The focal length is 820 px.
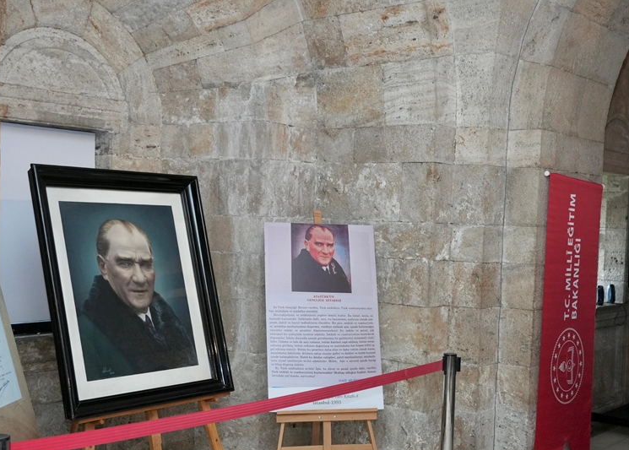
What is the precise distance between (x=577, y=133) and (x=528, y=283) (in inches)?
35.3

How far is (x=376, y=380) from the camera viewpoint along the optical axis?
11.8 feet

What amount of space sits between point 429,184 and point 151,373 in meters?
1.64

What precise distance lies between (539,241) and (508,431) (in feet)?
3.25

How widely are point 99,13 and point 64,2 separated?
21 centimetres

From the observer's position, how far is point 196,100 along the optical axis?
451 centimetres

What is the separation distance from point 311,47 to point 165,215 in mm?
1323

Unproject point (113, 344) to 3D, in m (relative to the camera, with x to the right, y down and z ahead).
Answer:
(-0.82, 0.49, 3.36)

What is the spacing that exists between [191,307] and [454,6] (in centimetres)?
189

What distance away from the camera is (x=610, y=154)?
602 cm

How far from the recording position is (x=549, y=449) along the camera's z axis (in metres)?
4.13

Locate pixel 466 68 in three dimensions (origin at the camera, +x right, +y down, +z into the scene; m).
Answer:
(0.75, -0.77, 4.01)

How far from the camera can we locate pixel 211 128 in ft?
14.6

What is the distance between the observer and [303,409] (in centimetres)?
384

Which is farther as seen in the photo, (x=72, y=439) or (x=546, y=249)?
(x=546, y=249)

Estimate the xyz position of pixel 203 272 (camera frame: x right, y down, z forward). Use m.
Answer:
(-0.51, 0.22, 3.75)

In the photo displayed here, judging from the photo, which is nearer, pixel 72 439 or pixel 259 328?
pixel 72 439

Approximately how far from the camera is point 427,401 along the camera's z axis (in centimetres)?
408

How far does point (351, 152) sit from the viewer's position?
4.40 meters

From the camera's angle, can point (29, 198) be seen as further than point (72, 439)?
Yes

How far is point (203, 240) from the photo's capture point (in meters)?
3.79
